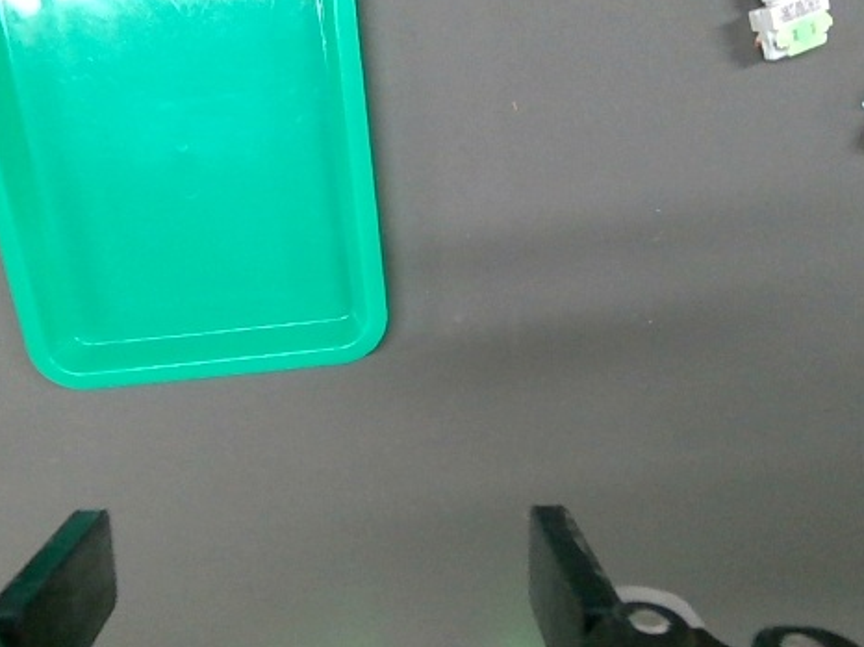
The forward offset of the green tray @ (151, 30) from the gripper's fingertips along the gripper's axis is 34.6 cm.
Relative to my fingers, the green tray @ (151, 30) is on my left.
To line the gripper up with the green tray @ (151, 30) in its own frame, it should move 14.0 cm to the left and 20.7 cm up.
